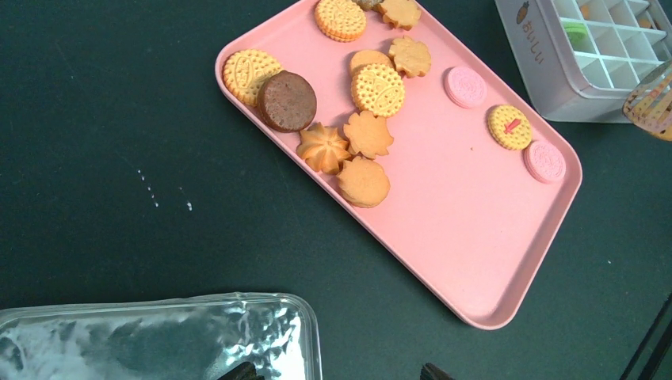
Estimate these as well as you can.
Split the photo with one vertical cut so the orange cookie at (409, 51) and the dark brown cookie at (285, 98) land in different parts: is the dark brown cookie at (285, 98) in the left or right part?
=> left
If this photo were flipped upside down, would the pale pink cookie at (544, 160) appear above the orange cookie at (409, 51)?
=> yes
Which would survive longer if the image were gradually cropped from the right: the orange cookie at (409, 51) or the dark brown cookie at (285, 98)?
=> the dark brown cookie
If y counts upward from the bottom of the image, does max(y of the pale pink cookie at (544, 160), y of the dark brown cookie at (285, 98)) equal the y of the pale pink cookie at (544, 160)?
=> no
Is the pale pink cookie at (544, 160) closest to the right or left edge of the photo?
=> right
